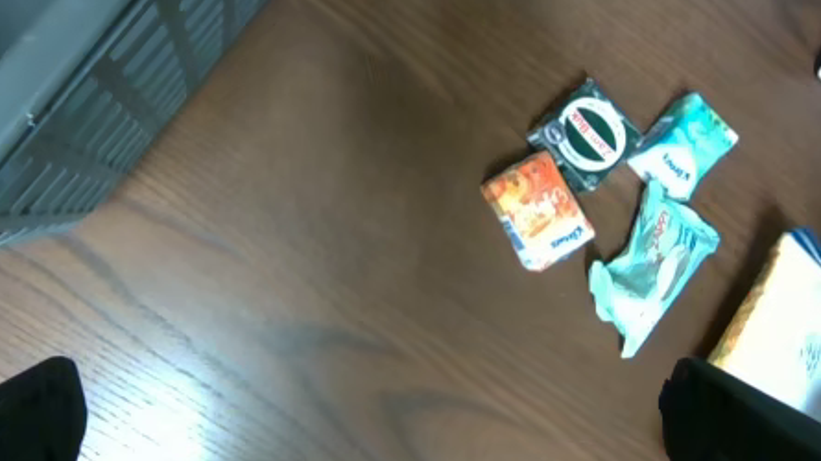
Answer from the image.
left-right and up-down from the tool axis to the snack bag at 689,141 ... right by 243 millimeters / down by 99 millimeters
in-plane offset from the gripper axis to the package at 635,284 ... right by 199 millimeters / down by 192 millimeters
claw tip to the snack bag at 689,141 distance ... 437 millimeters
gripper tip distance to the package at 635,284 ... 403 millimeters
